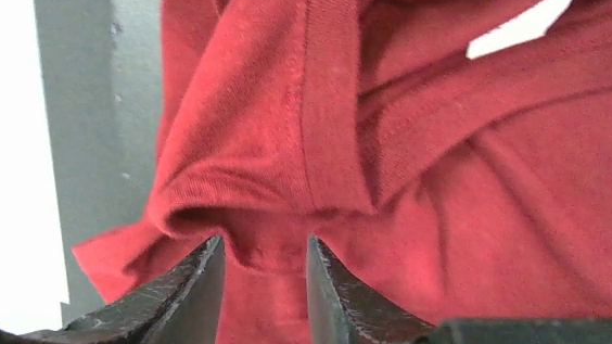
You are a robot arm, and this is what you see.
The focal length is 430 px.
Looking at the image, the white tag is positioned relative to the red cloth @ (x=331, y=114) in this vertical direction: up.
Left/right direction to push the red cloth @ (x=331, y=114) to the white tag: right.
